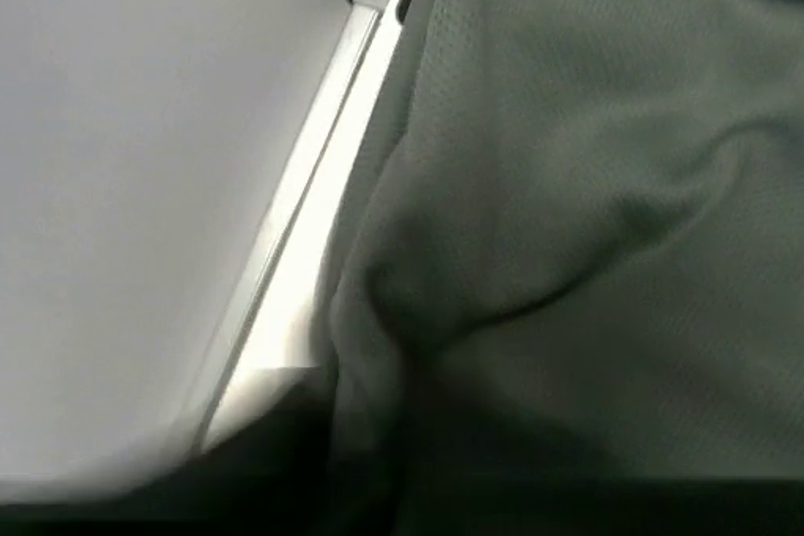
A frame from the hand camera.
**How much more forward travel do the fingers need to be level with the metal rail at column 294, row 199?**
6.7 centimeters.

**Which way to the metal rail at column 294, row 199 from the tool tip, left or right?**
Left.

